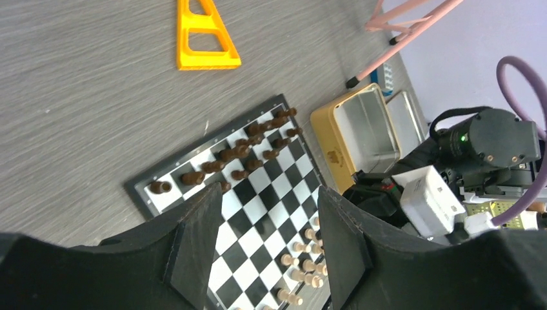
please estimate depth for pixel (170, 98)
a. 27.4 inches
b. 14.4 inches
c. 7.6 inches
b. 14.4 inches
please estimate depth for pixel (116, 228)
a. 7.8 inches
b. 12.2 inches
b. 12.2 inches
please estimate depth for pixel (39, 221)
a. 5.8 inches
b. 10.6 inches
b. 10.6 inches
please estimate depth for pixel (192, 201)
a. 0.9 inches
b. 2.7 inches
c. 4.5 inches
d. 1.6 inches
c. 4.5 inches
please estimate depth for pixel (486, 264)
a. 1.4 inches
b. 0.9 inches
a. 1.4 inches
